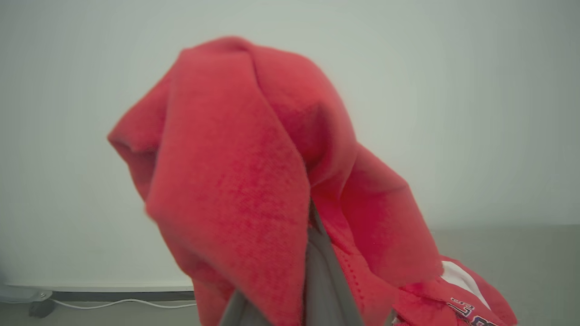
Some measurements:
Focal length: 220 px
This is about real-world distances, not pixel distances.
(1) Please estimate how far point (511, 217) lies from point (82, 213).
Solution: The distance is about 136.8 centimetres.
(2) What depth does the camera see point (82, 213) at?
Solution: Point (82, 213) sits about 64.8 centimetres away.
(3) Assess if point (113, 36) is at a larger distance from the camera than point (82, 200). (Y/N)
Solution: N
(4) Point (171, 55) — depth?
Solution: Roughly 51.8 centimetres from the viewpoint.
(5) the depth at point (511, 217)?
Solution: Around 72.2 centimetres.
